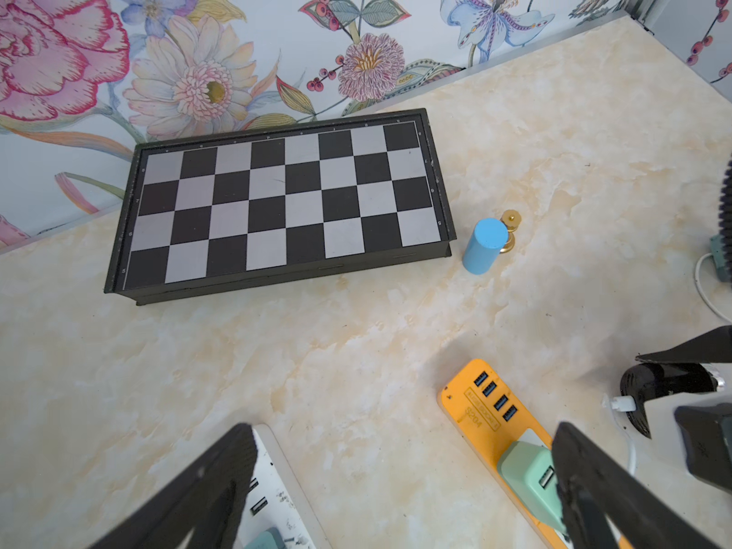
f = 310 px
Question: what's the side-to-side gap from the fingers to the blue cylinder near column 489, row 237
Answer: For the blue cylinder near column 489, row 237: 7.3 cm to the right.

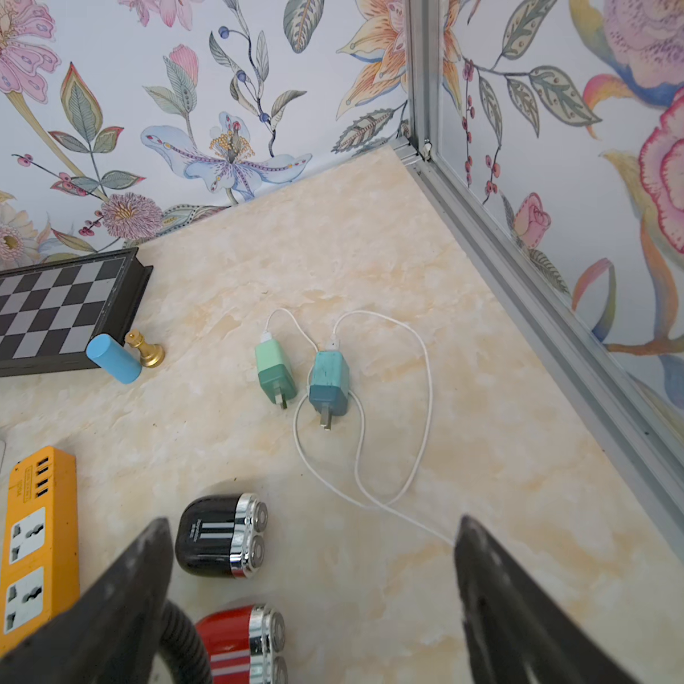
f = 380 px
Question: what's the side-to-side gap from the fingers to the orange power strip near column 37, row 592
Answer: For the orange power strip near column 37, row 592: 22.8 cm to the left.

